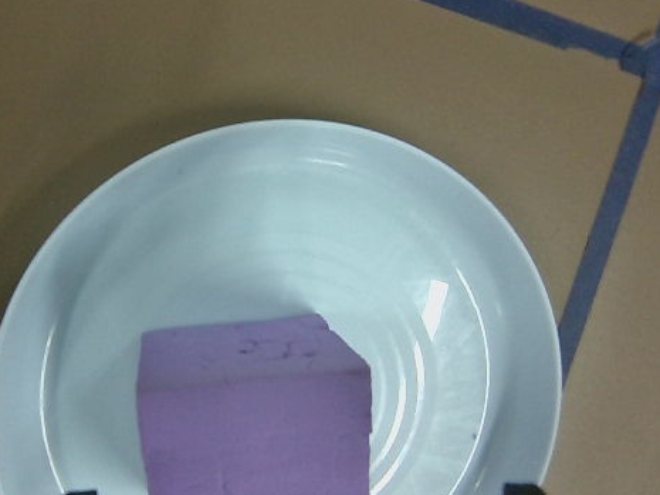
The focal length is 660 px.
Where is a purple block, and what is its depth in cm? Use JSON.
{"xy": [259, 480], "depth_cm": 16.7}
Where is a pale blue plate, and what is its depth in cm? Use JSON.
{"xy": [259, 209], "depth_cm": 21.7}
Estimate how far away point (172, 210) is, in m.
0.211
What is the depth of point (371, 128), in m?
0.222
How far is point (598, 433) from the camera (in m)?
0.255
